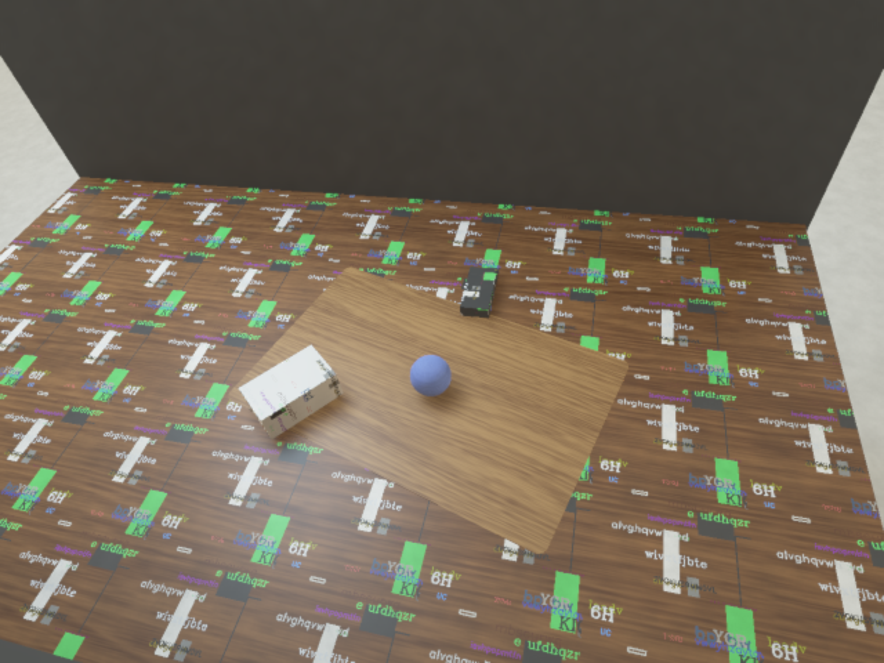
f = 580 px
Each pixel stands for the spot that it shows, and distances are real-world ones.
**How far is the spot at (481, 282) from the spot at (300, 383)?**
379mm

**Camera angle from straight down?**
42°

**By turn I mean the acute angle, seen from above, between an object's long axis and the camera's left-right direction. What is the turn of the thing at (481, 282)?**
78°

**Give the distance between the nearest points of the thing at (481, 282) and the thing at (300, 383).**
255mm

